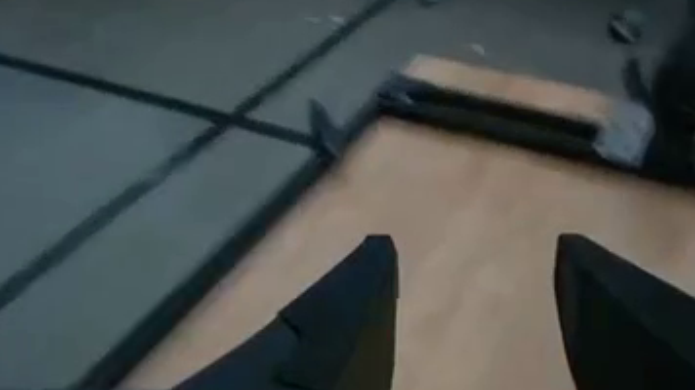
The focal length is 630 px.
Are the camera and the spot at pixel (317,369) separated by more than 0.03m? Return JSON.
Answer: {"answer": true}
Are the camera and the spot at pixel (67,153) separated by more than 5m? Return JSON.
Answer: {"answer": false}
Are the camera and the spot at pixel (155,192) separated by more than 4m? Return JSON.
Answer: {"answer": false}
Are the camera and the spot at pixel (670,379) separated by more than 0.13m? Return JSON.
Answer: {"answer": false}
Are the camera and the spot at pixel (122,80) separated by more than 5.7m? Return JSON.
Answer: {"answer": false}
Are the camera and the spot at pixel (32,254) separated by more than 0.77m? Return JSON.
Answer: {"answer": true}
